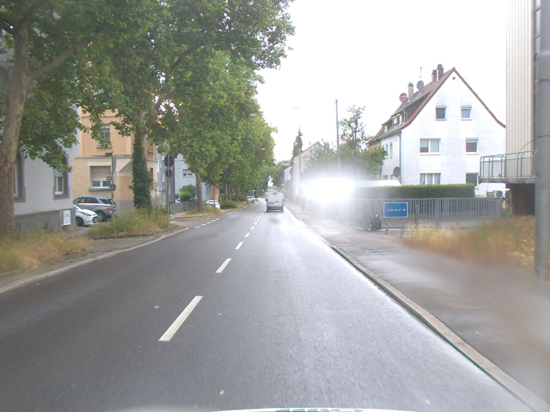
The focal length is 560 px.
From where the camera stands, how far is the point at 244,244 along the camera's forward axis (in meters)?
19.7

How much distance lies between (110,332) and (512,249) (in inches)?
319

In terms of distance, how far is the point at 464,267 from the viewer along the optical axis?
11.8 metres

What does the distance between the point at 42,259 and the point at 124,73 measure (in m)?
11.9

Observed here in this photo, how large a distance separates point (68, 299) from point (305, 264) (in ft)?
21.1

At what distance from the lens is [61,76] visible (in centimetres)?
1580

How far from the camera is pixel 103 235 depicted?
76.7 ft

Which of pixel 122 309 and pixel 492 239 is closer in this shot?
pixel 122 309

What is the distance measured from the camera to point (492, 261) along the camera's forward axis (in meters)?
10.9

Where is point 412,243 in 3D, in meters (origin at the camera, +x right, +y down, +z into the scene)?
(4.18, 1.09, 16.73)

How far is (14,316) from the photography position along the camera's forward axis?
762 centimetres

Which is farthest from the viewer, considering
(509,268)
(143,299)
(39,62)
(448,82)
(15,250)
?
(448,82)

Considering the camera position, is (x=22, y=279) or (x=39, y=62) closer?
(x=22, y=279)

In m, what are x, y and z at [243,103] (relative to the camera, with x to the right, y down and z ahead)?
(-2.79, -8.78, 49.87)

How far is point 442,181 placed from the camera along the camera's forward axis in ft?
157

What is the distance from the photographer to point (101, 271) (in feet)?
40.5

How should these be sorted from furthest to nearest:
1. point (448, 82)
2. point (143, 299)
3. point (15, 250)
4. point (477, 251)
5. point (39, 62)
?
point (448, 82) > point (39, 62) > point (477, 251) > point (15, 250) > point (143, 299)

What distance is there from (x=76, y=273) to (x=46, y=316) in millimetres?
4574

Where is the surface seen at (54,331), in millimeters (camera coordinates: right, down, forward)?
(-2631, 1427, 6726)

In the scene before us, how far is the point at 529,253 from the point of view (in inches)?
378

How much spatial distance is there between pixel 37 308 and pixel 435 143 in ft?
144

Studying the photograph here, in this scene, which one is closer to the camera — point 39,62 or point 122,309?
point 122,309

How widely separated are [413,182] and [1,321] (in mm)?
43405
